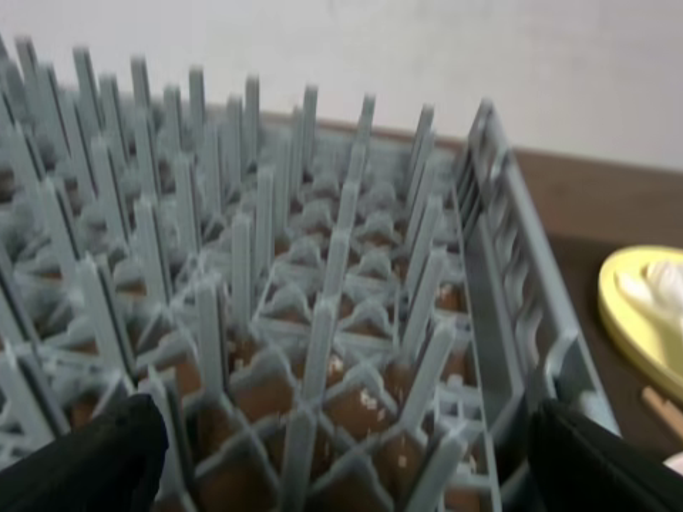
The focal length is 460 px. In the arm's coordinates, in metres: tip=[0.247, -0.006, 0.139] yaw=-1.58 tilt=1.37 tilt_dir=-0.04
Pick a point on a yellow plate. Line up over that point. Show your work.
Yellow plate: at (650, 343)
Going straight down, the gripper lands: below the picture
Gap right in the picture ~ 0.249 m
Gap up in the picture ~ 0.177 m
Picture right, in the arm's axes = (cos(yaw), sin(yaw)) = (cos(-1.58), sin(-1.58)) = (-0.009, -1.000)
Picture up, in the arm's axes = (-sin(yaw), cos(yaw)) = (1.000, -0.009)
Move = gap right * picture right + gap up * picture up = 0.249 * (-0.009, -1.000) + 0.177 * (1.000, -0.009) = (0.175, -0.251) m
New position = tip + move = (0.247, -0.006) + (0.175, -0.251) = (0.422, -0.257) m
Length of the move = sqrt(0.175**2 + (-0.251)**2) = 0.306 m
Lined up already (within 0.02 m)? 0.306 >= 0.02, so no
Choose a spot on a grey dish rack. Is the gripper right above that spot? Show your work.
Grey dish rack: at (202, 255)
Going straight down, the gripper lands: below the picture
Gap right in the picture ~ -0.086 m
Gap up in the picture ~ 0.209 m
Picture right, in the arm's axes = (cos(yaw), sin(yaw)) = (cos(-1.58), sin(-1.58)) = (-0.009, -1.000)
Picture up, in the arm's axes = (-sin(yaw), cos(yaw)) = (1.000, -0.009)
Move = gap right * picture right + gap up * picture up = -0.086 * (-0.009, -1.000) + 0.209 * (1.000, -0.009) = (0.210, 0.084) m
New position = tip + move = (0.247, -0.006) + (0.210, 0.084) = (0.457, 0.078) m
Length of the move = sqrt(0.210**2 + 0.084**2) = 0.226 m
Lined up (within 0.02 m)? 0.226 >= 0.02, so no
